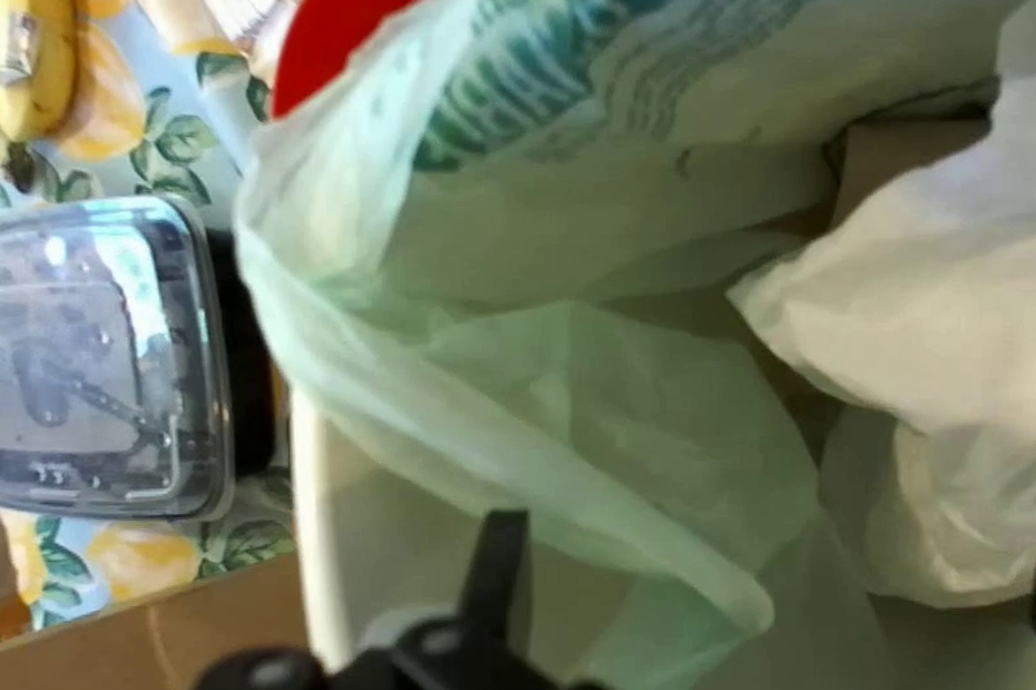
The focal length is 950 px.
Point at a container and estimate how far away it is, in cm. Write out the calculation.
Position in the image: (95, 344)
Edges: (73, 204), (118, 518)
Span in pixels = sqrt((118 - 73)^2 + (518 - 204)^2) = 317 px
Real span: about 15.0 cm
Depth = focal length * real span / span in pixels = 950 * 15.0 / 317 = 45.0 cm
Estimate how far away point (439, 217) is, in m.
0.158
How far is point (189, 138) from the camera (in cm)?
47.5
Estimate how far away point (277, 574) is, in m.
0.405
